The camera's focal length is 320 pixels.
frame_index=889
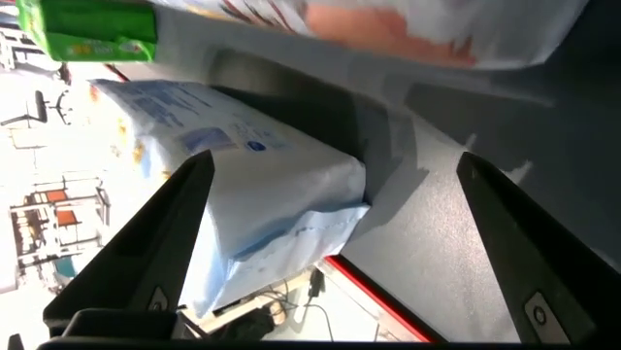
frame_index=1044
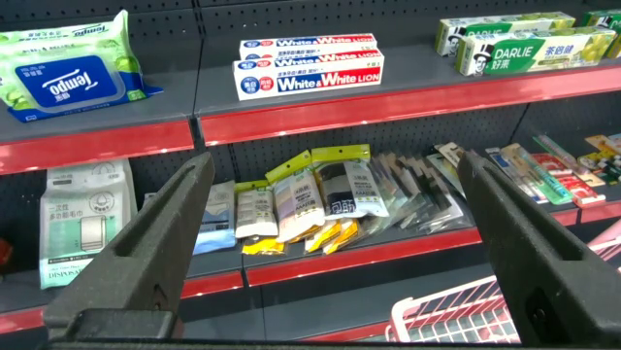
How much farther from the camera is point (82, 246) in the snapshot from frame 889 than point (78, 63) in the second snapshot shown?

321.8 cm

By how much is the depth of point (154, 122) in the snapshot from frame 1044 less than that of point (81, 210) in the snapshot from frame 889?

320.7 cm

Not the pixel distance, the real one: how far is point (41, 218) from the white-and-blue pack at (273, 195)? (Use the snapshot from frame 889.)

about 435.9 cm

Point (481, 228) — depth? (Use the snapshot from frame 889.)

about 10.8 cm

